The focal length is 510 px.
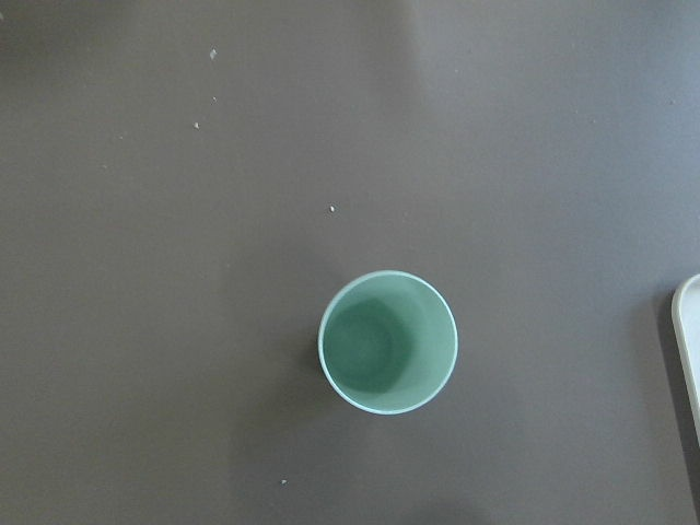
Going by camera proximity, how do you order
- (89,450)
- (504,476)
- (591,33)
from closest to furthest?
1. (89,450)
2. (504,476)
3. (591,33)

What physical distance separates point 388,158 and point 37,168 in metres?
0.244

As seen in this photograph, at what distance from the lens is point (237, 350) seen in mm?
338

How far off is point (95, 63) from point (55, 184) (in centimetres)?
9.4

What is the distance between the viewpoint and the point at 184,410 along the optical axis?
0.324m

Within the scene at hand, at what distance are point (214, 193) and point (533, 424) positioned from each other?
280 millimetres

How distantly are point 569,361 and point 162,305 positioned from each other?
294 millimetres

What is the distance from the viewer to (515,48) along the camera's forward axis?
432 millimetres

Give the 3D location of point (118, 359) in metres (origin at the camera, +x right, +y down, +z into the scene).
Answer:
(-0.147, 0.060, 0.323)

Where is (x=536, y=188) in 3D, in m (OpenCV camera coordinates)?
(0.148, -0.061, 0.406)

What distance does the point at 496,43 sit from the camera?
0.429 meters

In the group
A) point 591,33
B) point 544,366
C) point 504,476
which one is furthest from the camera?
point 591,33

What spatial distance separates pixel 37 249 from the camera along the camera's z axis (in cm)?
32.8

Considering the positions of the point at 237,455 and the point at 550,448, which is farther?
the point at 550,448

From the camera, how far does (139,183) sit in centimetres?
34.9

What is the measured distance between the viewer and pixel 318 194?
1.218 feet

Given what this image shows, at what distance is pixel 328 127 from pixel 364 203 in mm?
65

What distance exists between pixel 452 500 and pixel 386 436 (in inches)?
2.41

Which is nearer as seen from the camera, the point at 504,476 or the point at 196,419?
the point at 196,419

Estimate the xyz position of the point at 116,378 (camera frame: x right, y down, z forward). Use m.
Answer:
(-0.147, 0.072, 0.320)

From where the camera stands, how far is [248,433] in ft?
1.076

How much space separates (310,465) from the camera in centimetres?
33.1

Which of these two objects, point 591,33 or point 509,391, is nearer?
point 509,391
